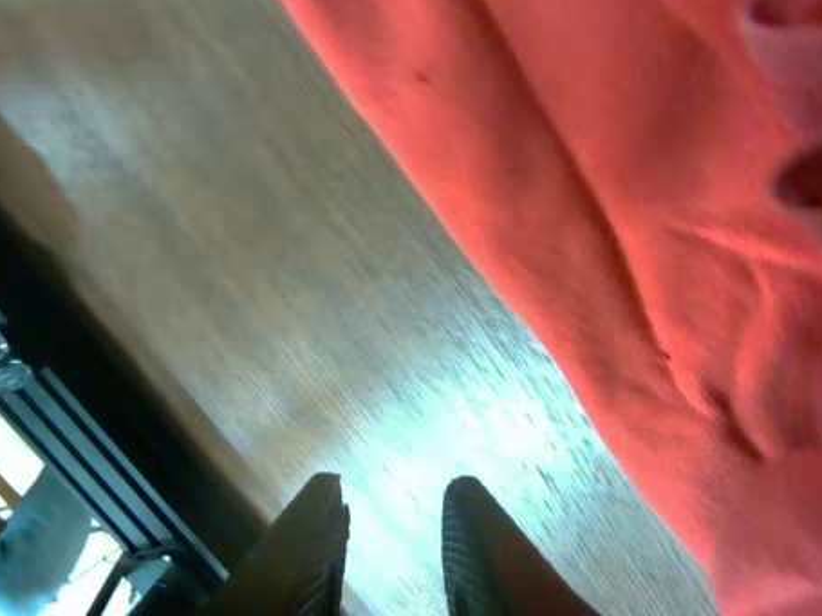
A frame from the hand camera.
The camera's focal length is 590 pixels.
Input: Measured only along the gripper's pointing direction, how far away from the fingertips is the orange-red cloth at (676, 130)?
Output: The remaining forward travel before the fingers are even with the orange-red cloth at (676, 130) is 0.028 metres.
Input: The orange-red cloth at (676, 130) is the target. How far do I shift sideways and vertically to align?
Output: In the wrist camera view, aligning the jaws with the orange-red cloth at (676, 130) takes a move of 0.047 metres right and 0.055 metres up.
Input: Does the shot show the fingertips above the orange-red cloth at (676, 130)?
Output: No.
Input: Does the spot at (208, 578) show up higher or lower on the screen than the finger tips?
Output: In the image, the spot at (208, 578) appears lower than the finger tips.
